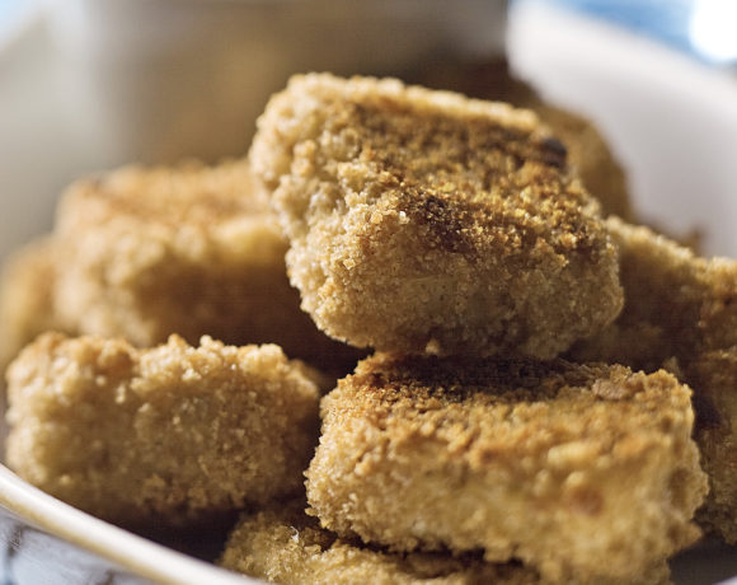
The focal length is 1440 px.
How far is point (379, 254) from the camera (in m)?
0.16
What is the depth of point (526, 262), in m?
0.16
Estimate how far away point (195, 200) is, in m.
0.21
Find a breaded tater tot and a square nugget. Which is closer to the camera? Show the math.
Breaded tater tot: at (433, 221), depth ~ 16.1 cm
Square nugget: at (512, 462), depth ~ 14.1 cm
Compare the depths: 14.1 < 16.1
Answer: square nugget
